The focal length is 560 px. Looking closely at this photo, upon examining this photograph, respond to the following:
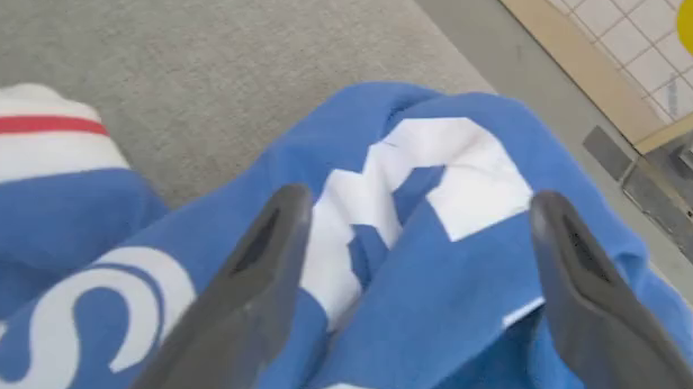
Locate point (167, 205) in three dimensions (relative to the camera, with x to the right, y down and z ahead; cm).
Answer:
(-5.3, 0.3, 17.4)

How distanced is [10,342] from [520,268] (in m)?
0.11

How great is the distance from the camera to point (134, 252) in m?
0.13

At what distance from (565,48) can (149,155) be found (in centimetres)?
67.0

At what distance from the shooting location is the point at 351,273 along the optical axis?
0.469ft

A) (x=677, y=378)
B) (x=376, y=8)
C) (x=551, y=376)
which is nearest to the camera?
(x=677, y=378)

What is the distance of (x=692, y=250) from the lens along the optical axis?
728 millimetres

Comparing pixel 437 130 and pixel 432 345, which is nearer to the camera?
pixel 432 345

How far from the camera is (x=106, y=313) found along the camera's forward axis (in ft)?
0.40

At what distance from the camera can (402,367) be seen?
5.13 inches

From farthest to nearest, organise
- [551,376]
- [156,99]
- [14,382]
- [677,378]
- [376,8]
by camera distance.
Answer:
[376,8] → [156,99] → [551,376] → [14,382] → [677,378]

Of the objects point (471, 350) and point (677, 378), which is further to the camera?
point (471, 350)

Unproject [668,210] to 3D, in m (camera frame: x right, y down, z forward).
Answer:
(0.446, 0.024, 0.735)

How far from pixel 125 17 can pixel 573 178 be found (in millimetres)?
154

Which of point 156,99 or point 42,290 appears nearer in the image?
point 42,290

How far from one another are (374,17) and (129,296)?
16.0cm

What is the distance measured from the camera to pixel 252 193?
14.7 cm

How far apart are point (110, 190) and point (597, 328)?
0.387 ft

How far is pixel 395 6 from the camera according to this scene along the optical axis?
0.813ft

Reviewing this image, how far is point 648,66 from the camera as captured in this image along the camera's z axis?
2.119ft

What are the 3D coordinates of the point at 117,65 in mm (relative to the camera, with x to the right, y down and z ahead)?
(-73, -42, 184)

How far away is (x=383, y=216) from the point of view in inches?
5.77

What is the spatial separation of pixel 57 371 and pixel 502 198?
10.6 cm
